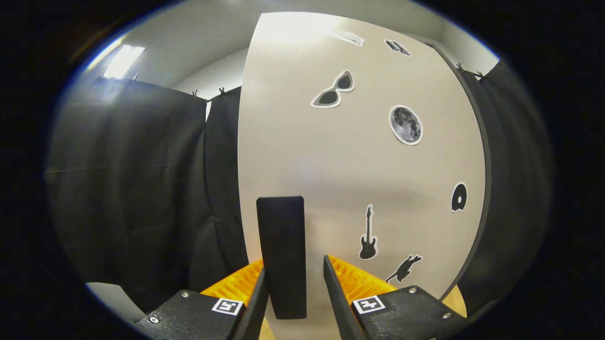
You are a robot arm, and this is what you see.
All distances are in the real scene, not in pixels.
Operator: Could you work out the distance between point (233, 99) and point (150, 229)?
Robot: Just about 93.7 cm.
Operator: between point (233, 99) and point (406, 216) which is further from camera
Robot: Point (233, 99) is further away.
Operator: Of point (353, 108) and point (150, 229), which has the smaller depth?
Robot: Point (353, 108) is the nearer one.
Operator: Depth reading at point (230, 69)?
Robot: About 110.5 cm.
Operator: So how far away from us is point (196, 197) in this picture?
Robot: Approximately 82.1 cm.
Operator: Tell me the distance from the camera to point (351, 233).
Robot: It's roughly 13.5 cm from the lens.
